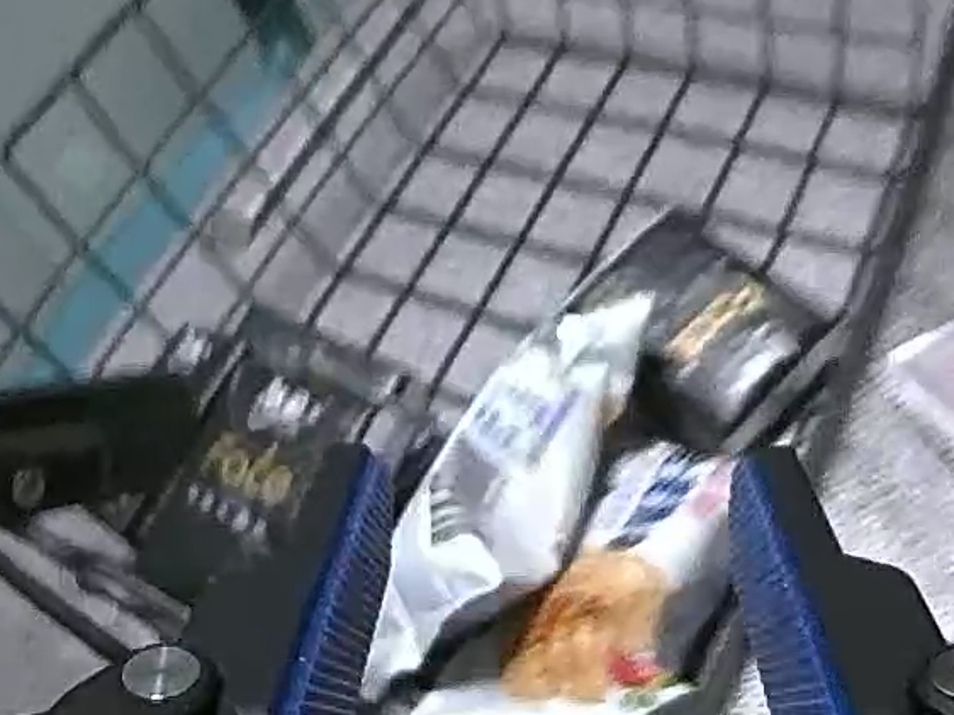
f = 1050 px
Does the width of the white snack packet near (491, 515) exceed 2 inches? Nope
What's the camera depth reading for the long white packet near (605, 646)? 7.3 inches
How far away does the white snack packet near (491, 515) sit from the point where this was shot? 7.9 inches
